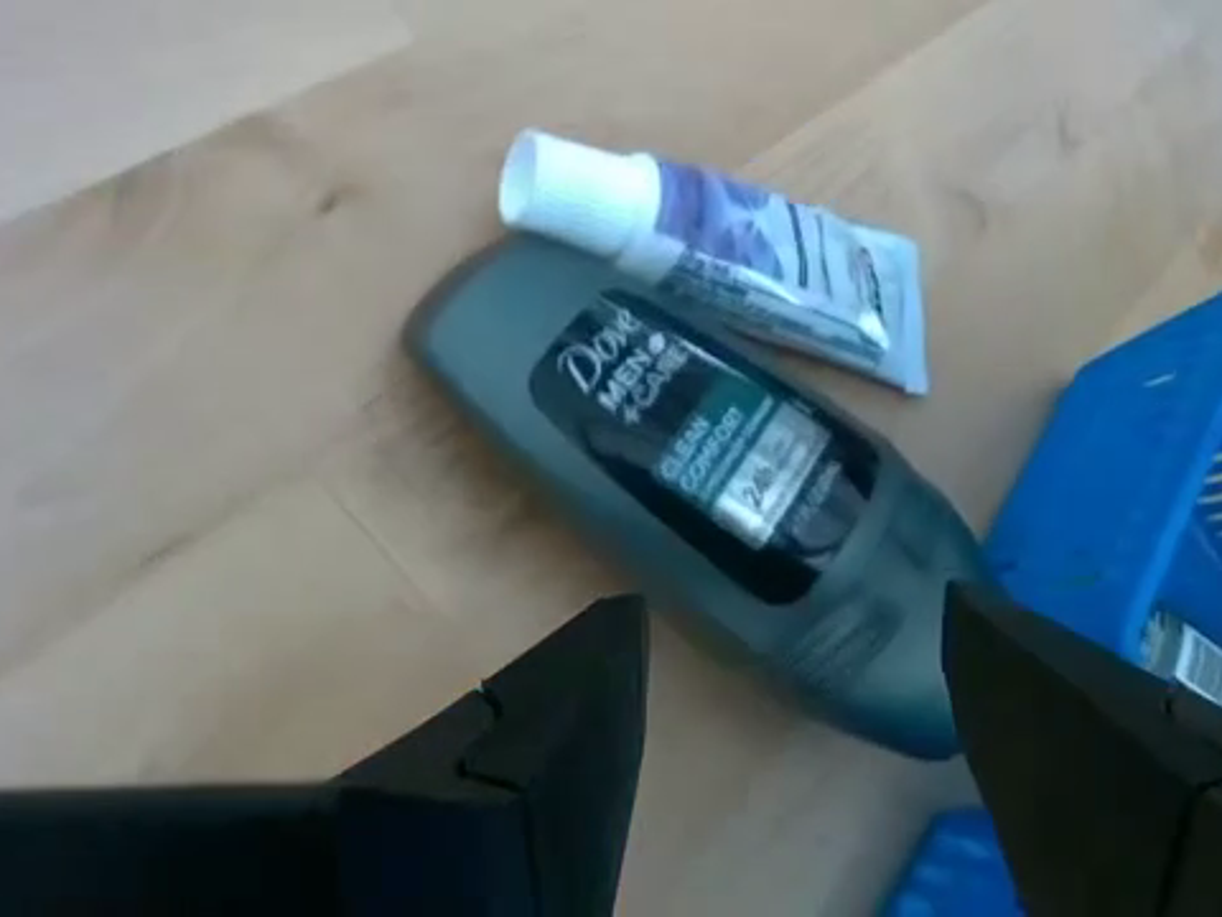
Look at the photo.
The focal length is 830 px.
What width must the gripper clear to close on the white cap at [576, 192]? Approx. 0.016 metres.
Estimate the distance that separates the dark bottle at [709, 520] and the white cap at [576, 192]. Approx. 0.056 metres.
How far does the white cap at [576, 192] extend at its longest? Approx. 0.026 metres.
